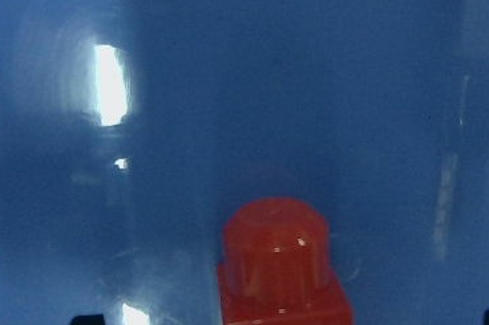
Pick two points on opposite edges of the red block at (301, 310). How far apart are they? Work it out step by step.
Physical size ≈ 2.9 cm
Edges: (222, 317), (349, 306)
Size in the image = √((349 - 222)² + (317 - 306)²) = 127 px
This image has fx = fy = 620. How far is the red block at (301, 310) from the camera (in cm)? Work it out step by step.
Depth = focal length · physical size / size in the image = 620 · 2.9 / 127 = 14.2 cm
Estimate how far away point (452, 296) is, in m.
0.179
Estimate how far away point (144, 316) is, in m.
0.166
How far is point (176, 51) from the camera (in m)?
0.151
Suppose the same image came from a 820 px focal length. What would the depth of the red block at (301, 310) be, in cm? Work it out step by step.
Depth = focal length · physical size / size in the image = 820 · 2.9 / 127 = 18.7 cm
